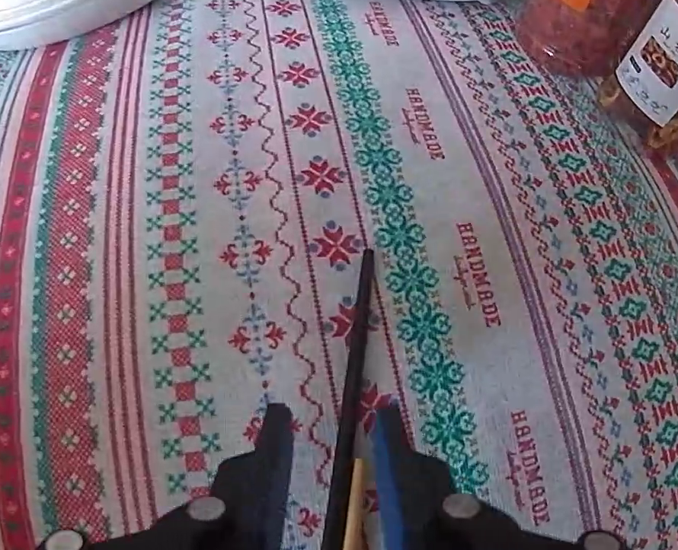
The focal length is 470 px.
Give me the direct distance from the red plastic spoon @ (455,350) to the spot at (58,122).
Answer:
I can't find the red plastic spoon in this picture.
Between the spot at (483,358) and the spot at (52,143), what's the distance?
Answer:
19.3 cm.
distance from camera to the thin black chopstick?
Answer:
14.0 cm.
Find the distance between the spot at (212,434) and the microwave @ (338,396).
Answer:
I can't spot any microwave.
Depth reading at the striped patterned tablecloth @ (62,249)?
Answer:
15.1 cm.
